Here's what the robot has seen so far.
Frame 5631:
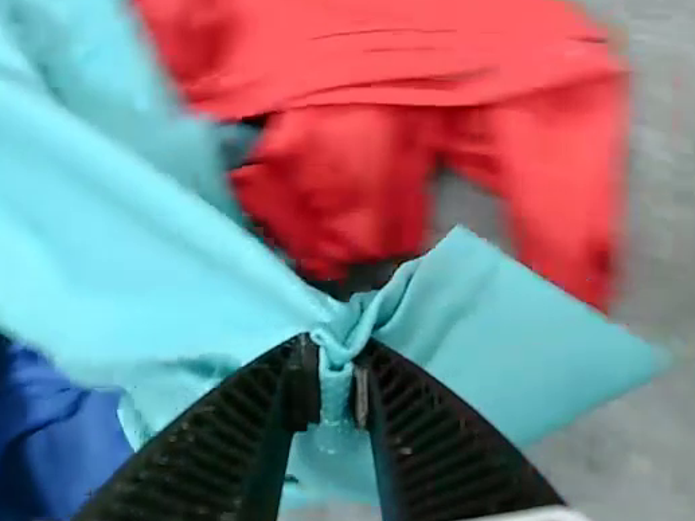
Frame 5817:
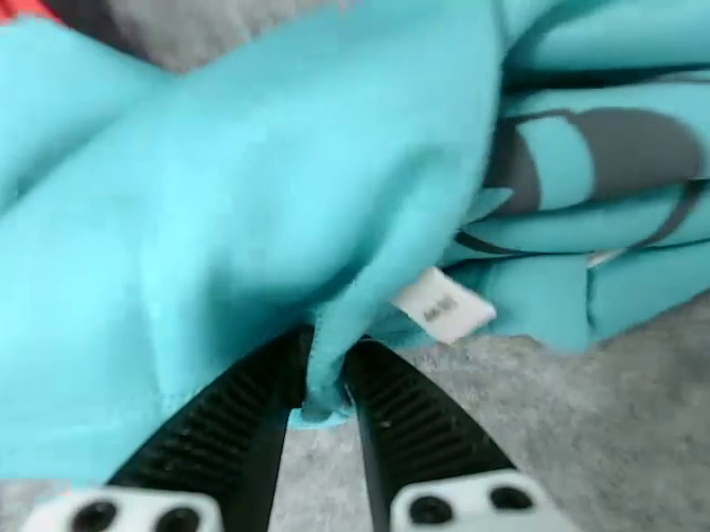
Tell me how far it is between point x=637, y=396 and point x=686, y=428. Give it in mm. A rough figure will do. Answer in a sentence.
Going straight from point x=637, y=396 to point x=686, y=428 covers 16 mm.
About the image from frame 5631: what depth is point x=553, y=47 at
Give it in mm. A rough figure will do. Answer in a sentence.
The distance between the camera and point x=553, y=47 comes out to 225 mm.
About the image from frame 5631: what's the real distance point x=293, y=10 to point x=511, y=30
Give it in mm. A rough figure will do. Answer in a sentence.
The straight-line distance between point x=293, y=10 and point x=511, y=30 is 85 mm.
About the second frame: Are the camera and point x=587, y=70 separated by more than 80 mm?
Yep.
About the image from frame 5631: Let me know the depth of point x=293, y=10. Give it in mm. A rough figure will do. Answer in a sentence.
The distance between the camera and point x=293, y=10 comes out to 242 mm.
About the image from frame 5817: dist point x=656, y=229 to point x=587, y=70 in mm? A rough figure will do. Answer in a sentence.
The 3D distance between point x=656, y=229 and point x=587, y=70 comes to 40 mm.
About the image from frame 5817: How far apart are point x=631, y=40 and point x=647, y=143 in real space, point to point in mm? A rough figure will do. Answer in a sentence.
The distance from point x=631, y=40 to point x=647, y=143 is 22 mm.
